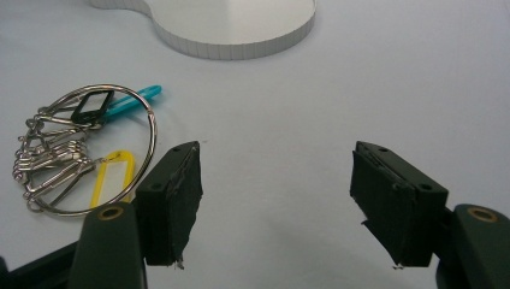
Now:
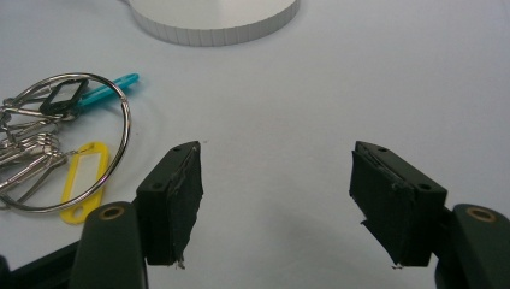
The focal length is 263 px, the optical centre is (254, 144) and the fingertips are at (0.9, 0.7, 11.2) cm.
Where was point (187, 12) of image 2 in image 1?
[206, 27]
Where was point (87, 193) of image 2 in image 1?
[115, 199]
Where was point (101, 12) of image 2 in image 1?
[126, 25]
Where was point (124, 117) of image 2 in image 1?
[151, 128]
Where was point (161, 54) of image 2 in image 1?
[182, 67]
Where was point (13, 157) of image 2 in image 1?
[46, 163]
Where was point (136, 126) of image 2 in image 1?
[159, 136]
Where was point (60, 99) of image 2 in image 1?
[90, 108]
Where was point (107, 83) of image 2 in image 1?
[132, 94]
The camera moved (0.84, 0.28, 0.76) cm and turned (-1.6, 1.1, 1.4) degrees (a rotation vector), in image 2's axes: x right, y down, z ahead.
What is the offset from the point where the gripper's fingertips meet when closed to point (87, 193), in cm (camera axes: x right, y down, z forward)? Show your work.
Match in image 1: (115, 199)
Lens distortion: small
Without the rotation = (115, 199) rotated by (1.6, -1.1, -1.4) degrees = (111, 195)
Shift in x = 111 - 87 = 24 px
Pixels from centre = 111 - 254 = -143 px
Depth = (focal length * move right - pixels from centre * move ahead) / shift = (263 * 0.84 - (-143) * 0.76) / 24 = (220.92 - (-108.68)) / 24 = 329.6 / 24 = 13.7 cm
Right of the camera = (x - centre x) * depth / focal length = (87 - 254) * 13.7 / 263 = -8.7 cm
Down from the camera = (y - centre y) * depth / focal length = (193 - 144) * 13.7 / 263 = 2.6 cm
Offset = (right, down, depth) - fingertips = (-8.7, 2.6, 13.7) - (0.9, 0.7, 11.2) = (-9.6, 1.9, 2.5) cm
Between the fingers? no
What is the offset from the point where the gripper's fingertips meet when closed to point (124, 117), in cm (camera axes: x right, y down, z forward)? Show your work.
Match in image 1: (151, 128)
Lens distortion: small
Without the rotation = (151, 128) rotated by (1.6, -1.1, -1.4) degrees = (144, 123)
Shift in x = 144 - 124 = 20 px
Pixels from centre = 144 - 254 = -110 px
Depth = (focal length * move right - pixels from centre * move ahead) / shift = (263 * 0.84 - (-110) * 0.76) / 20 = (220.92 - (-83.6)) / 20 = 304.52 / 20 = 15.2 cm
Right of the camera = (x - centre x) * depth / focal length = (124 - 254) * 15.2 / 263 = -7.5 cm
Down from the camera = (y - centre y) * depth / focal length = (117 - 144) * 15.2 / 263 = -1.6 cm
Offset = (right, down, depth) - fingertips = (-7.5, -1.6, 15.2) - (0.9, 0.7, 11.2) = (-8.4, -2.3, 4.0) cm
Between the fingers? no
